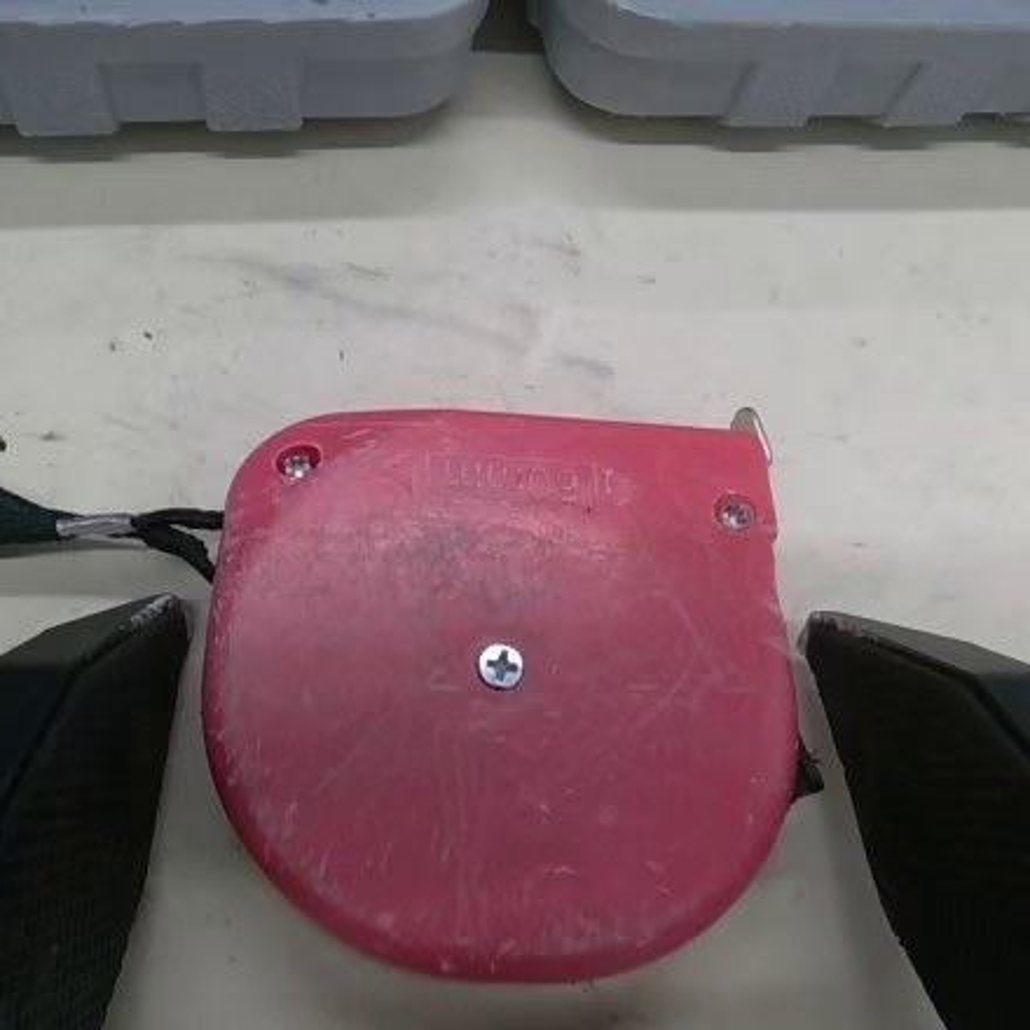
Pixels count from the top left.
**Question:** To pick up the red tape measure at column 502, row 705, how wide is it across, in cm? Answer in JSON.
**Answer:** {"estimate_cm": 5.4}

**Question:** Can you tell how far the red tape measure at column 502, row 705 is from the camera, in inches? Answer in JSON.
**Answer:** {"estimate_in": 3.2}

